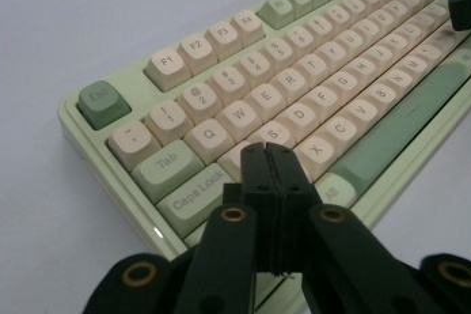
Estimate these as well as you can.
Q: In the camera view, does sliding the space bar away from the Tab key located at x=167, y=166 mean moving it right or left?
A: Right
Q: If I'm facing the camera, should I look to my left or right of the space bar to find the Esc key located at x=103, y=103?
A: Right
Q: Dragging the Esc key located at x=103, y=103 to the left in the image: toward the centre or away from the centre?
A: Away from the centre
